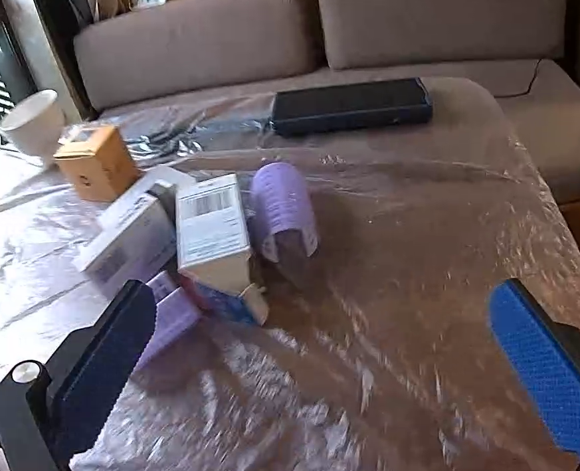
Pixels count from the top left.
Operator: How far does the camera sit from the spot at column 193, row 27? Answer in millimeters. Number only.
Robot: 1281
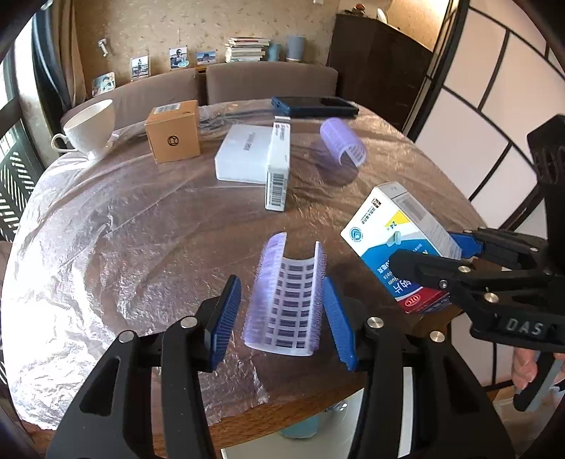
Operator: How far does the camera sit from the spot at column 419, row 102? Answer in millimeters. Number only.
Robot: 1380
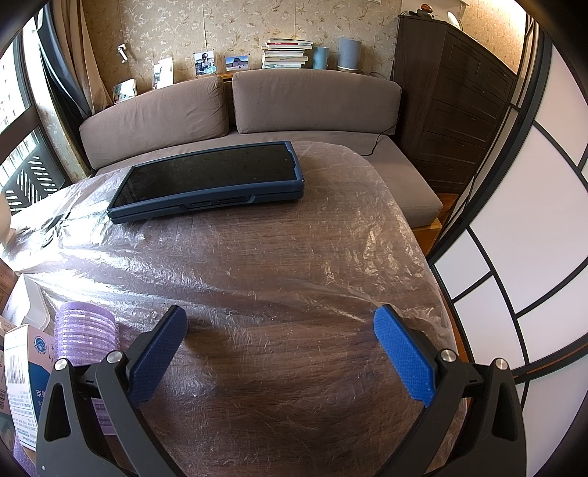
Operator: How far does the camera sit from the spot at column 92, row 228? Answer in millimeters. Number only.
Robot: 145
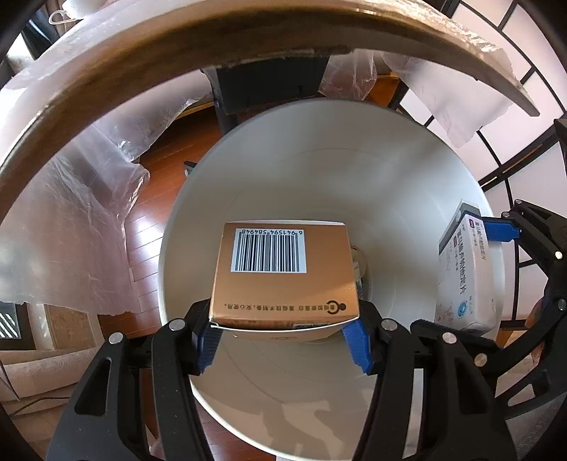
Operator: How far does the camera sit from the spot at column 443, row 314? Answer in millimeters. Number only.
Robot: 102
